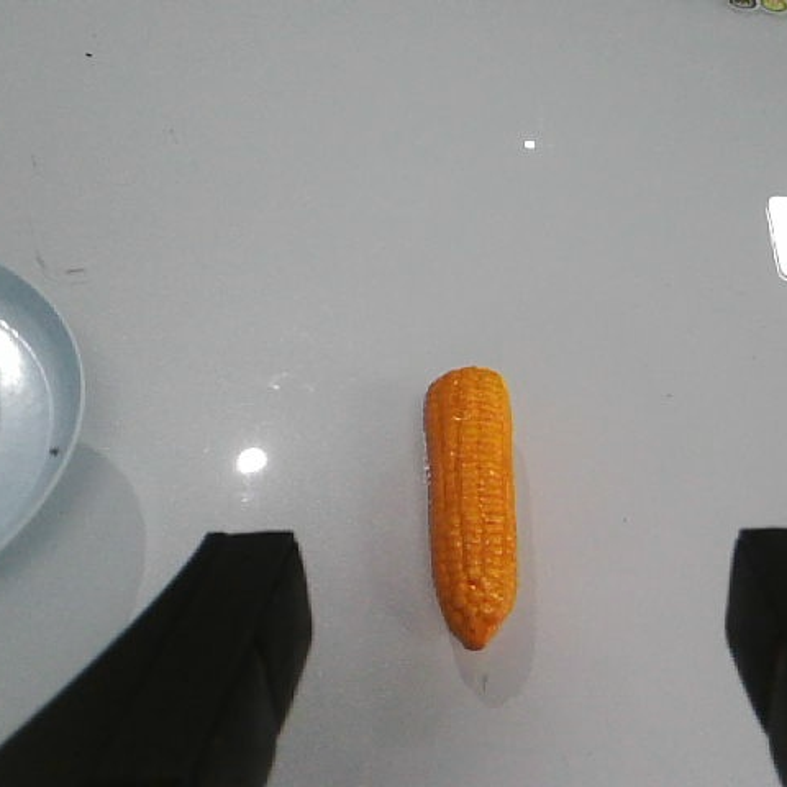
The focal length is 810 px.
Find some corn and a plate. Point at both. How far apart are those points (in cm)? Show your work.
Corn: at (464, 409), depth ≈ 38.5 cm
Plate: at (31, 377), depth ≈ 42.7 cm
Gap across the image ≈ 22.9 cm
Depth gap = 42.7 − 38.5 = 4.2 cm
Total distance = √(gap across the image² + depth gap²) = √(22.9² + 4.2²) = 23.3 cm
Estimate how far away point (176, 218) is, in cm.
50.6
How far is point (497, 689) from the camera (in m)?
0.352
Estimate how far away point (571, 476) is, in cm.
41.8
